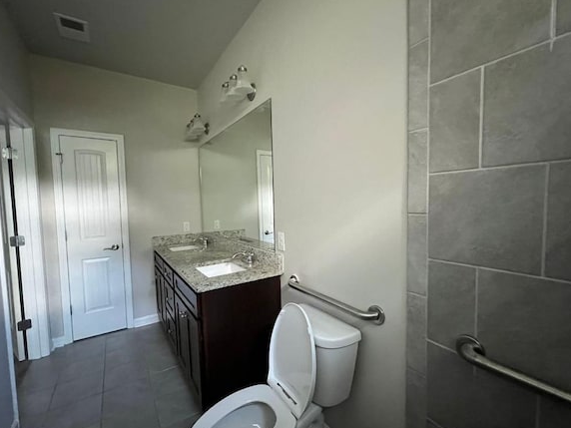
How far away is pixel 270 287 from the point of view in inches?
69.8

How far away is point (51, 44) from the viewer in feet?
7.61

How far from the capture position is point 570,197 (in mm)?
619

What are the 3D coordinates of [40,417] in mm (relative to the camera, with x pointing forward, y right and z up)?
(1707, -1588, -1323)

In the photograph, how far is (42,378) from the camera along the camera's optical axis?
210 centimetres

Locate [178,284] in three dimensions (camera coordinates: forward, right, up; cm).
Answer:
(198, -80, -53)

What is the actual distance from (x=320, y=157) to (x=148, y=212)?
235 cm

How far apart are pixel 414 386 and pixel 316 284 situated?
649mm

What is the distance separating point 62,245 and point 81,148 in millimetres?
980

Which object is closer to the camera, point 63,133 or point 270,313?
point 270,313

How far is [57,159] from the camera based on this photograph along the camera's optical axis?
2564 mm

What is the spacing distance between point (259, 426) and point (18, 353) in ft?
8.19

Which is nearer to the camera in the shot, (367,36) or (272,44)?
(367,36)

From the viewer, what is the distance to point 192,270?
188 cm

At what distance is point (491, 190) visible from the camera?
0.75m

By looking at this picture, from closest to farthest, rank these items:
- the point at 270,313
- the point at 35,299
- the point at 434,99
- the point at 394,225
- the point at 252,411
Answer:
the point at 434,99 → the point at 394,225 → the point at 252,411 → the point at 270,313 → the point at 35,299

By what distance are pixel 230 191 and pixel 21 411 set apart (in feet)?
7.12

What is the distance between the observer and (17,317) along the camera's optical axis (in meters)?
2.31

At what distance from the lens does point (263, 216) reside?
2103 mm

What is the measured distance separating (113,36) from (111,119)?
855 millimetres

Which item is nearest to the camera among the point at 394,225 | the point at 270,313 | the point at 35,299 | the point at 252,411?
the point at 394,225

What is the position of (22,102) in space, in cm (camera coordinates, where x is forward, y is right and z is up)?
(215, -209, 89)

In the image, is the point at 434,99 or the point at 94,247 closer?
the point at 434,99
